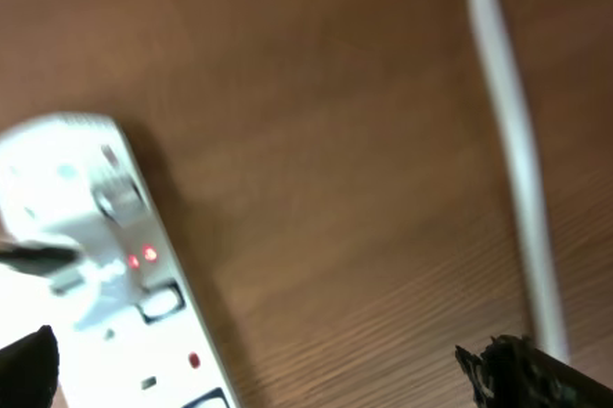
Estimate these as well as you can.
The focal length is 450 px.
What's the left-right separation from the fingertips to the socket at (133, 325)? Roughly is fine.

left: 7 cm

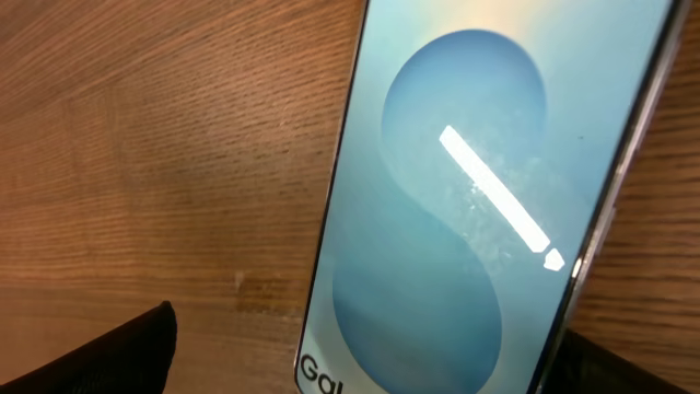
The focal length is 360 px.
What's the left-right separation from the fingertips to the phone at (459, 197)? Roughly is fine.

right: 3 cm

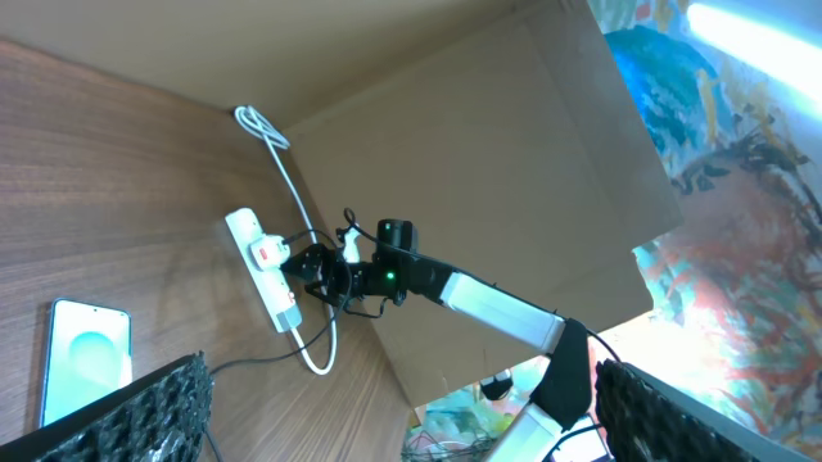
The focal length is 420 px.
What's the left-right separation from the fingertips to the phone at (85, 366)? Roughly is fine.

left: 27 cm

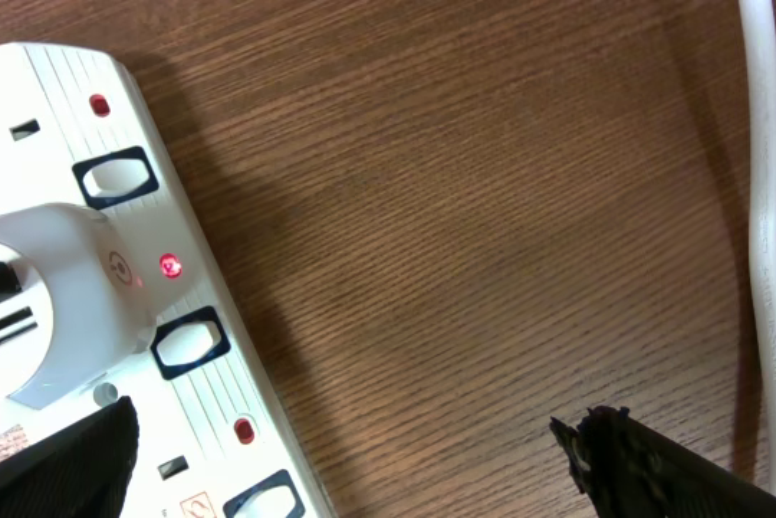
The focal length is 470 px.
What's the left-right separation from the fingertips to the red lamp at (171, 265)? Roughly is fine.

left: 6 cm

